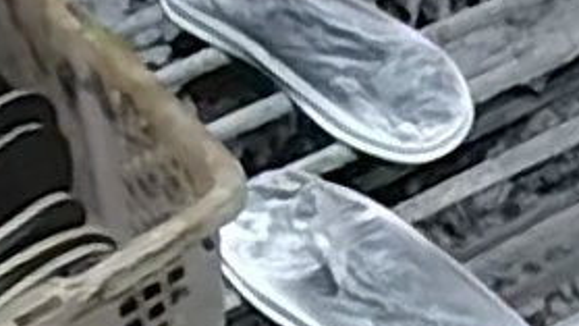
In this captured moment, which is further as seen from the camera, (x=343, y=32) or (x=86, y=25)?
(x=343, y=32)

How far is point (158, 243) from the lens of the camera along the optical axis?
635 millimetres

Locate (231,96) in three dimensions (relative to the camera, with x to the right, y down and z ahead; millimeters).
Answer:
(-43, -49, 1050)

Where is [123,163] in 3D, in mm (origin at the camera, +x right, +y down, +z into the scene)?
(-90, 0, 773)

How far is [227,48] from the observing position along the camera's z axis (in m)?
1.016

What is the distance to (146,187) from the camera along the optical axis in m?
0.782

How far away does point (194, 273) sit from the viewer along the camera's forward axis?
27.40 inches

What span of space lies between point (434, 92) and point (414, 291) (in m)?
0.165

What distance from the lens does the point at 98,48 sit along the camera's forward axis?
732 mm

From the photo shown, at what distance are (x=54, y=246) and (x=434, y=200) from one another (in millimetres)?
294

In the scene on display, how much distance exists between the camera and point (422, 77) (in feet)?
3.126

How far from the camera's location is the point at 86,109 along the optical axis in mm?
758

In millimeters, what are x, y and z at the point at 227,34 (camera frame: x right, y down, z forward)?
(-44, -92, 1010)

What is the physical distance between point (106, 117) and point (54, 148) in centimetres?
4.0

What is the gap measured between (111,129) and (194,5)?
0.286 metres

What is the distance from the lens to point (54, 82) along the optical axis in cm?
78.3

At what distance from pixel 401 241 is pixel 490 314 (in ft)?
0.249

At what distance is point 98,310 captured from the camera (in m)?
0.643

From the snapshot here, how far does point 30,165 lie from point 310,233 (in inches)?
7.37
